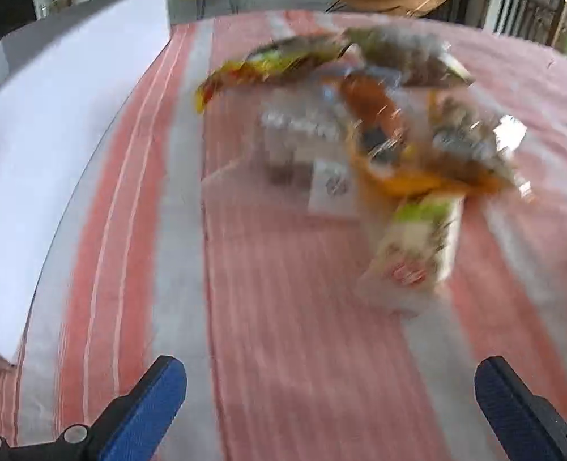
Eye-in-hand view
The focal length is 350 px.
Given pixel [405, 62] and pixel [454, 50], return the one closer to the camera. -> Pixel [405, 62].
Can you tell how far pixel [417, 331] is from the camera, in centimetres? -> 15.1 centimeters.
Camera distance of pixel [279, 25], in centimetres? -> 47.1 centimeters.
